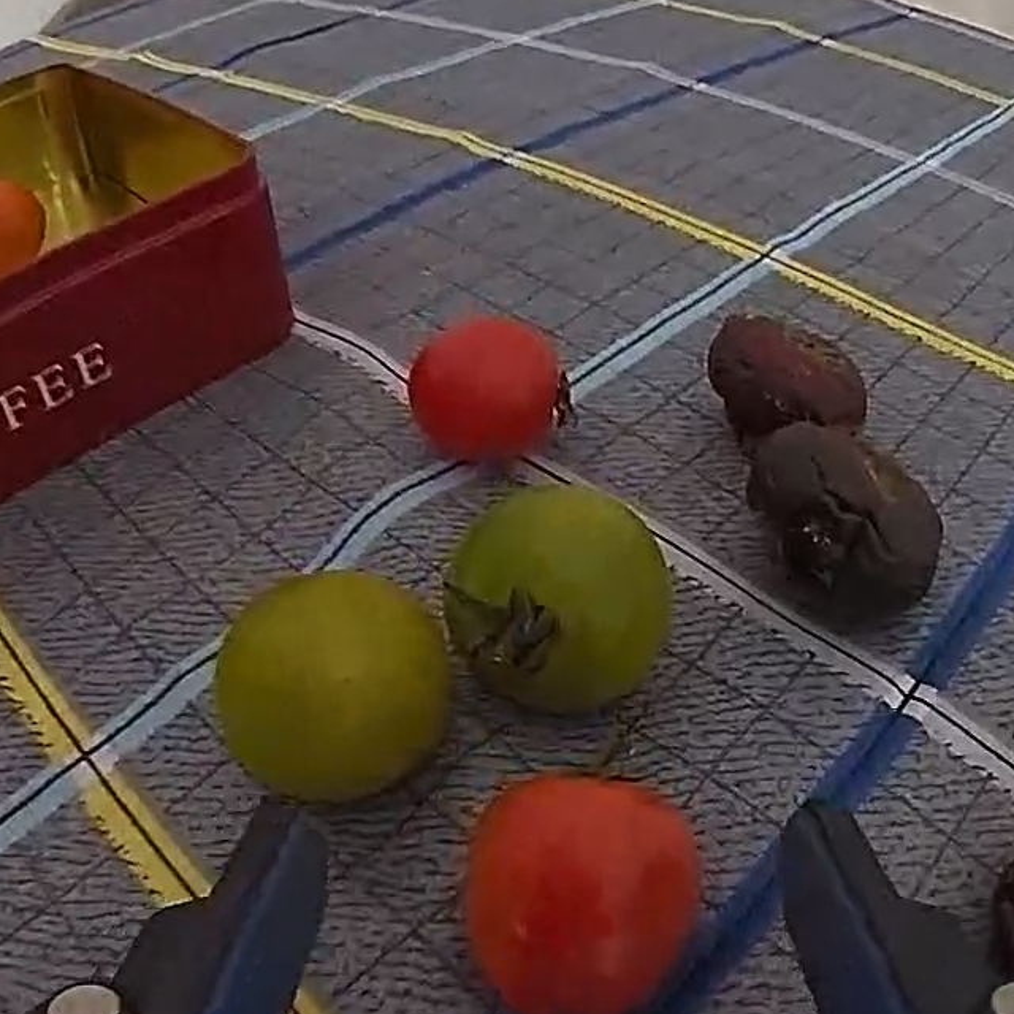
Q1. In the camera's image, would moving the red tomato seen at [579, 902] straight to the left head it toward the yellow-green fruit seen at [333, 674]?
A1. yes

Q2. Cutting the print down the middle and keeping only the left piece, would you still have most of the yellow-green fruit seen at [333, 674]?
A2. yes

Q3. If y coordinates were measured upward from the bottom edge of the photo, which of the yellow-green fruit seen at [333, 674] or the red tomato seen at [579, 902] would have the larger y?
A3. the yellow-green fruit

Q4. After turning the picture upside down, would the yellow-green fruit seen at [333, 674] end up nearer the top edge than the red tomato seen at [579, 902]?
A4. no

